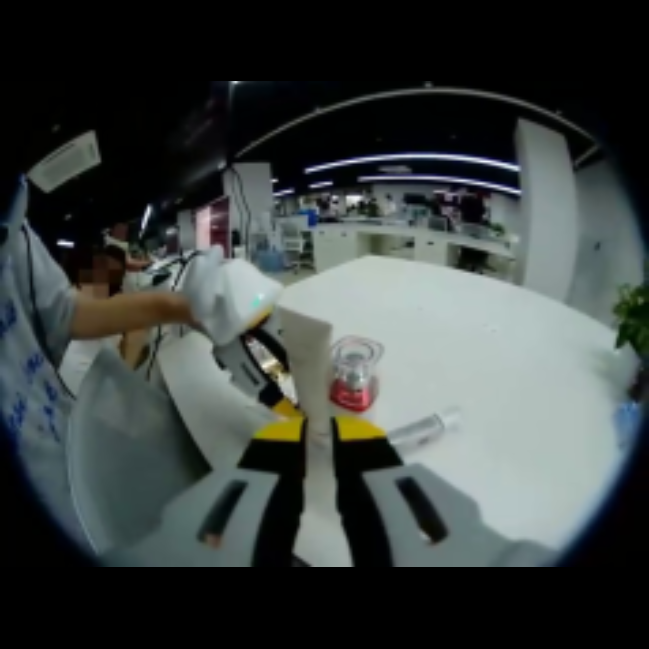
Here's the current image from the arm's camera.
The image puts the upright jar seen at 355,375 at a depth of 16.0 cm.
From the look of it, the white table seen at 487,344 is 38.1 cm from the camera.
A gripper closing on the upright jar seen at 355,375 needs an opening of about 3.4 cm.
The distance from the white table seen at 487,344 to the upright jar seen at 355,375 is 41.7 cm.
